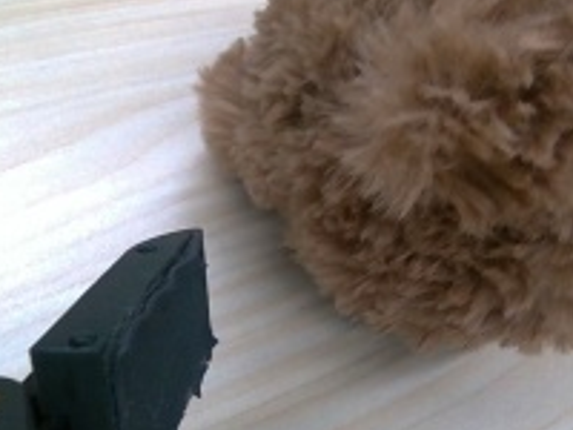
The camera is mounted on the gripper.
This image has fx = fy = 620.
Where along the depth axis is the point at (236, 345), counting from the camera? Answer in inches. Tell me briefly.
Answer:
The camera is separated from the point at (236, 345) by 6.7 in.
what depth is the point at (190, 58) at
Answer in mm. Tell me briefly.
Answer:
The camera is separated from the point at (190, 58) by 216 mm.
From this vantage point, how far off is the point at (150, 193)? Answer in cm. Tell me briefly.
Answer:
The point at (150, 193) appears at a camera distance of 18.7 cm.
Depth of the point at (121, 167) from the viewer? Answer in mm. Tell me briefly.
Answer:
Relative to the camera, the point at (121, 167) sits at a depth of 190 mm.
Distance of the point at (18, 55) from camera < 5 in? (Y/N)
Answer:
N
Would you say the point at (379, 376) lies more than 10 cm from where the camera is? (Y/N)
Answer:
Y
